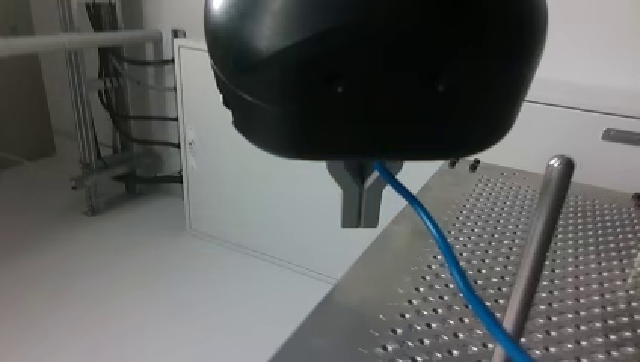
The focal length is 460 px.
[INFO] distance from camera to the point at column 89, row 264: 1.52 meters
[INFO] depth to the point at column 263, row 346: 1.22 meters
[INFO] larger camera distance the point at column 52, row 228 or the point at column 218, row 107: The point at column 52, row 228
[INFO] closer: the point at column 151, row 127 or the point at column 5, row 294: The point at column 5, row 294
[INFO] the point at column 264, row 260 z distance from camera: 1.60 meters
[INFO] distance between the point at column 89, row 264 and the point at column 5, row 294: 0.25 meters
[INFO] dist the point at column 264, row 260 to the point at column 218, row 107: 0.54 meters
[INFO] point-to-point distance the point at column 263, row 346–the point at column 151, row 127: 1.15 meters
